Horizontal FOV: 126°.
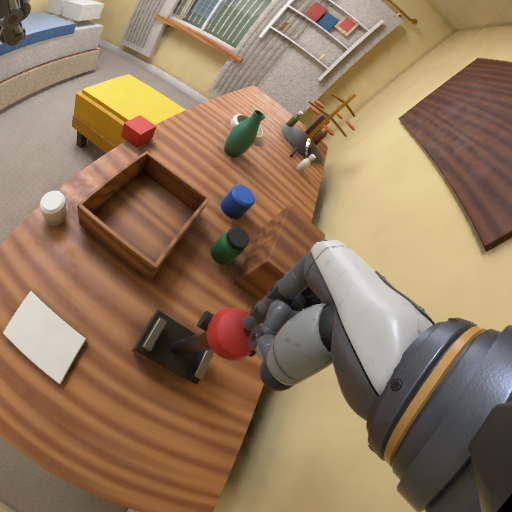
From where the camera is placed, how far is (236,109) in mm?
932

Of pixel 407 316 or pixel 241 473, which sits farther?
pixel 241 473

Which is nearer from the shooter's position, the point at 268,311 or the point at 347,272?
the point at 347,272

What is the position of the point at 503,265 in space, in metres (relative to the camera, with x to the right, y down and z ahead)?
(0.466, 0.018, 0.261)

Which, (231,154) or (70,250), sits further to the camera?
(231,154)

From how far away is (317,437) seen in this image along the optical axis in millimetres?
393

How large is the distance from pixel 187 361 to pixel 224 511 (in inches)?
21.05

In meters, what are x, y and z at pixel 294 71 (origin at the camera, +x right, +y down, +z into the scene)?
(0.366, -1.752, 1.714)

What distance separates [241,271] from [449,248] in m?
0.502

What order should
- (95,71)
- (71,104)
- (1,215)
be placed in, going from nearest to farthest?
(1,215) → (71,104) → (95,71)

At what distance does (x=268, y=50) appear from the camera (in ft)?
5.254

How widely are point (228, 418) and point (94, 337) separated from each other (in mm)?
306

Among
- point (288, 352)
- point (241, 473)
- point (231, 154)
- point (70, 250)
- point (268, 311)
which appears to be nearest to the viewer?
point (288, 352)

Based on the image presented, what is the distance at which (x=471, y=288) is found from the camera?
12.26 inches

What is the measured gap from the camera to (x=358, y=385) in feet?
0.212

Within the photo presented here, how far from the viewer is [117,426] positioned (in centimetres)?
27.9

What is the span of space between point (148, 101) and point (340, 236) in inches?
55.89

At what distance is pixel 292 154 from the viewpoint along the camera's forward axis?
983 mm

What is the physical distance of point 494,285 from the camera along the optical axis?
265 millimetres

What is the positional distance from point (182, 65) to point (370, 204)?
2711 millimetres

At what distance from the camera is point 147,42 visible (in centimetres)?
170.4

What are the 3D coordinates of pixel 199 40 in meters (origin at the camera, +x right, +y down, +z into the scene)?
(-0.624, -2.379, 1.744)

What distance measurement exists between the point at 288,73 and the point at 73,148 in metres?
1.988
